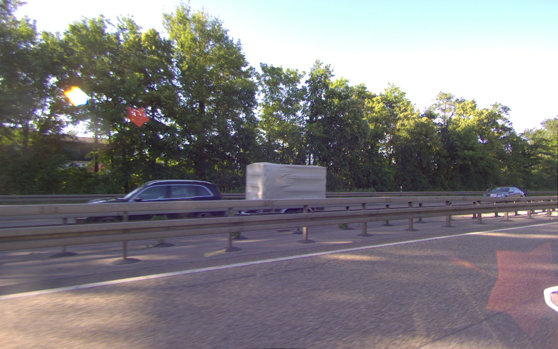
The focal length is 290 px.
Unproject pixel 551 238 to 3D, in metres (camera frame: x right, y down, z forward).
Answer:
(7.23, 1.58, 7.64)

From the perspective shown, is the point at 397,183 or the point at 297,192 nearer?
the point at 297,192

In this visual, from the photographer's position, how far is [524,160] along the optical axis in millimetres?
40414

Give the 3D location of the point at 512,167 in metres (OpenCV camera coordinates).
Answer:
(36.94, -1.33, 45.68)

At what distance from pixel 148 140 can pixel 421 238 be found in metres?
17.9

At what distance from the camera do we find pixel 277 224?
6.41 metres

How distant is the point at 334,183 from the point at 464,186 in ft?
113

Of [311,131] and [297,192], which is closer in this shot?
[297,192]

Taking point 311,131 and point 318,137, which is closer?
point 311,131

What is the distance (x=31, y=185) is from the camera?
16.8 metres

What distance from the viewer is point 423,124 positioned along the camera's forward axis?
104ft

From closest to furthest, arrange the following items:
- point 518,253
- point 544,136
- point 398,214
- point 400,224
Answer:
point 518,253
point 398,214
point 400,224
point 544,136

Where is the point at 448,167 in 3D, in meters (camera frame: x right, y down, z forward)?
(21.87, -1.11, 37.42)

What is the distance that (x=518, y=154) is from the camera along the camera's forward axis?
133 ft

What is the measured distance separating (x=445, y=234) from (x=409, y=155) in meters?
27.5

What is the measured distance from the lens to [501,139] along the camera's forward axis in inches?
1679

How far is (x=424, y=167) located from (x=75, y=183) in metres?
35.5

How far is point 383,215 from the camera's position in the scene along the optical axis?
813 centimetres

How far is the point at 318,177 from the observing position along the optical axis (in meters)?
12.3

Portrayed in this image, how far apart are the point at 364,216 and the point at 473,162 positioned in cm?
3895

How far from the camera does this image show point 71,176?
1918cm

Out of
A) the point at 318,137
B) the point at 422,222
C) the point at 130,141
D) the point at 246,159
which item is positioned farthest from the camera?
the point at 318,137

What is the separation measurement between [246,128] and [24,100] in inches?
527
